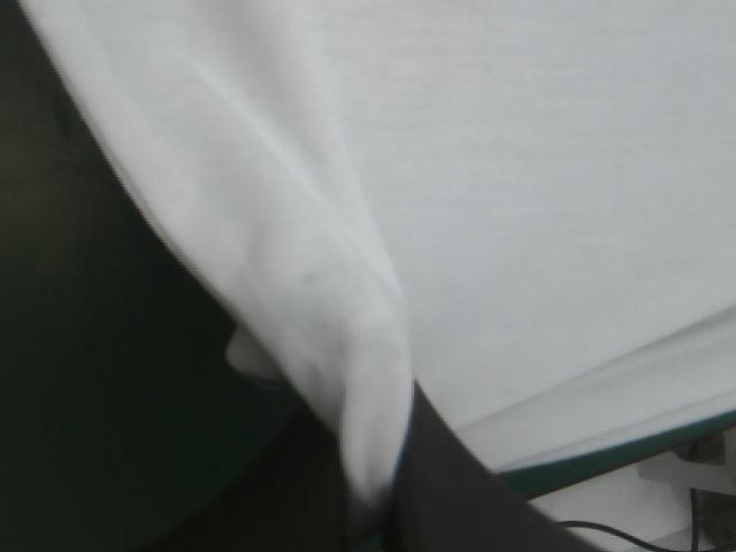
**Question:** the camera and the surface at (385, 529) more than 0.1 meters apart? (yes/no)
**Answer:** No.

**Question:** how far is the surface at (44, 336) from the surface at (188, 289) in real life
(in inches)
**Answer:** About 1.4 inches.

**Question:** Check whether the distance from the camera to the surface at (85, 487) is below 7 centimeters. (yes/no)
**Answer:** No.

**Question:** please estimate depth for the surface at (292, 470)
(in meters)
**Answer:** About 0.075 meters.

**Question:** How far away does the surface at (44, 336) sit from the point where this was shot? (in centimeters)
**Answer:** About 14.1 centimeters.

